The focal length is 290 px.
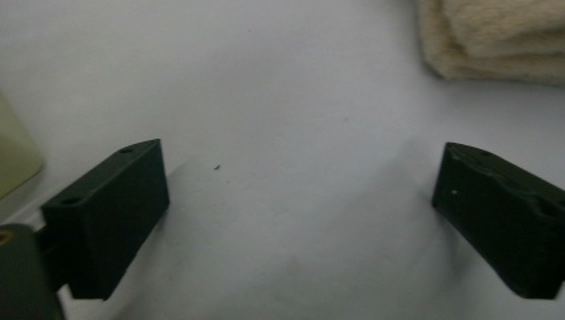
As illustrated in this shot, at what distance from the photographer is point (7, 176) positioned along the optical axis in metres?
0.091

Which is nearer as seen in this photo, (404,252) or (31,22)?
(404,252)

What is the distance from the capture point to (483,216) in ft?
0.225

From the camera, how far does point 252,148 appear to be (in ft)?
0.345

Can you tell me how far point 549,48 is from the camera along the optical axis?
100 millimetres

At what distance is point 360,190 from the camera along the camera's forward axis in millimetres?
100

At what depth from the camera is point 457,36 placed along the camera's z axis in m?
0.112

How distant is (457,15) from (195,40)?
0.106 metres

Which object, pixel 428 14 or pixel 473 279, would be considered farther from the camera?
pixel 428 14

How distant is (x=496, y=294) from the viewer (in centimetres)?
8.7

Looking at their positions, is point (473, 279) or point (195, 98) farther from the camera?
point (195, 98)

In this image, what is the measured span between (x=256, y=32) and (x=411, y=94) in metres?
0.070

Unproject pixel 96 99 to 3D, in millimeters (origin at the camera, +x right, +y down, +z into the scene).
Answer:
(-73, -24, 112)

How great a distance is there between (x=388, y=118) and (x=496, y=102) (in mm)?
46

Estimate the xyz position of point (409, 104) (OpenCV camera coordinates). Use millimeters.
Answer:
(50, -22, 114)

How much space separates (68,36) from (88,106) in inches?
1.54

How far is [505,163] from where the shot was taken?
2.75 inches
